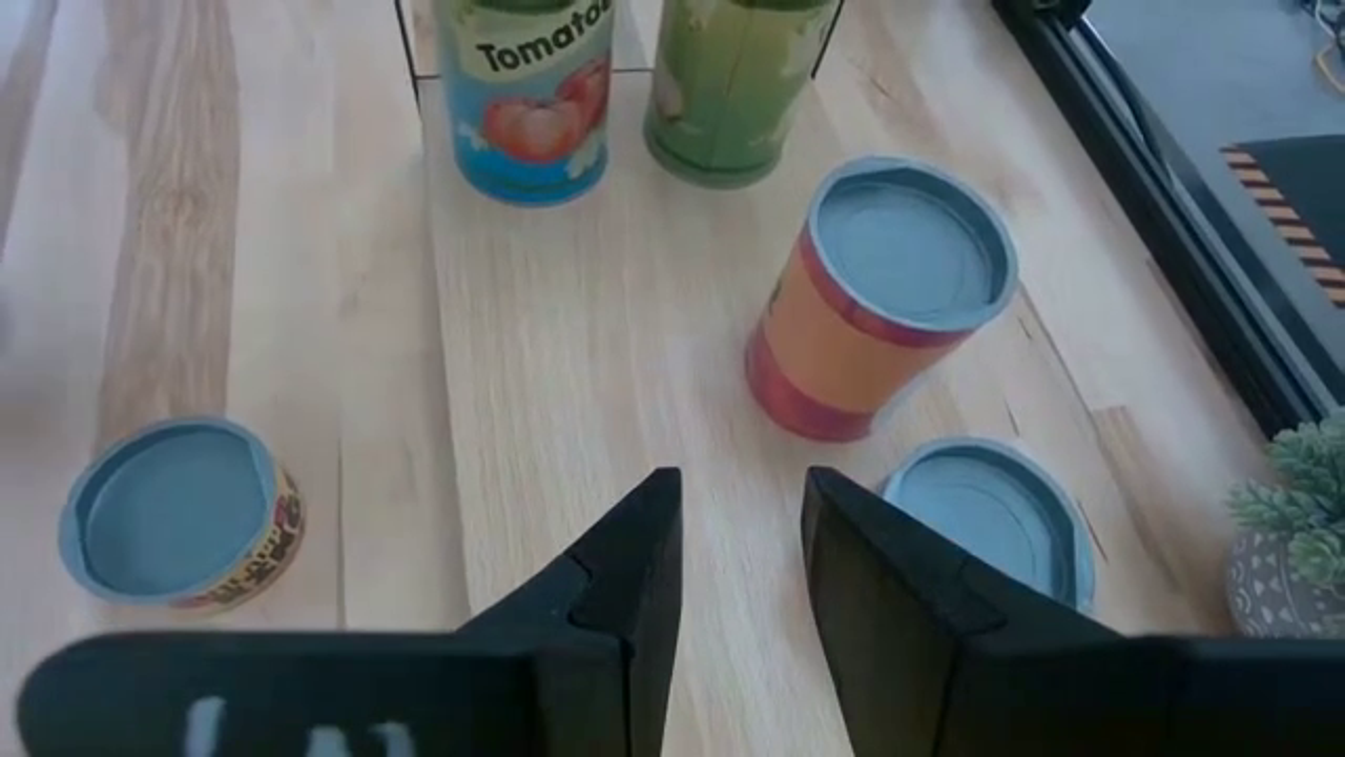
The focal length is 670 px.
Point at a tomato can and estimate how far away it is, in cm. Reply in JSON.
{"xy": [522, 95], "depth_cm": 24.0}
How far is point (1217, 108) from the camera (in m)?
2.015
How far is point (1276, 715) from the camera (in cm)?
3.2
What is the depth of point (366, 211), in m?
0.329
